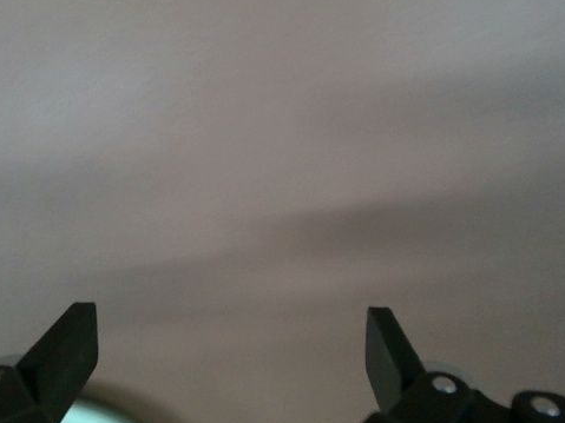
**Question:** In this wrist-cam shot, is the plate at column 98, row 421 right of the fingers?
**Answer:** No.

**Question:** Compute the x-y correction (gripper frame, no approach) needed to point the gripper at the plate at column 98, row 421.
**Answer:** 9.6 centimetres left and 12.0 centimetres down.

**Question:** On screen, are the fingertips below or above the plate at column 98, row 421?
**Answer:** Above.

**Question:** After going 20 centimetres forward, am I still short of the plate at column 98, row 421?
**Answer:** No.

